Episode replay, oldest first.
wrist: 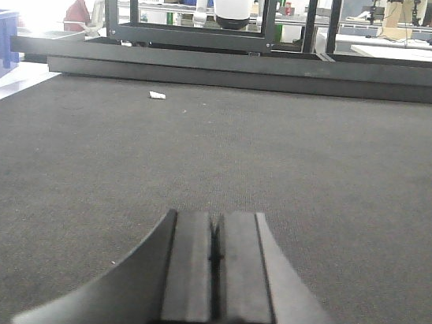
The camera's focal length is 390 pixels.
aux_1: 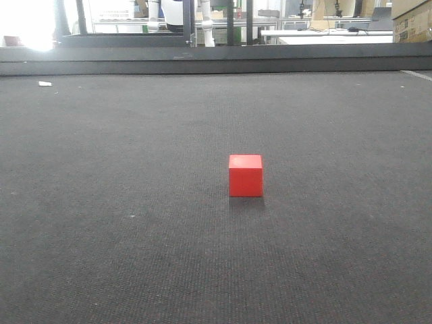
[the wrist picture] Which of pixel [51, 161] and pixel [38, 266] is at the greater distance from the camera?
pixel [51, 161]
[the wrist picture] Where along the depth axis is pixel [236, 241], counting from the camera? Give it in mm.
101
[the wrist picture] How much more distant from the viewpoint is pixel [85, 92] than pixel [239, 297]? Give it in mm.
738
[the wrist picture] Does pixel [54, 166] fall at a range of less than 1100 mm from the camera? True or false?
True
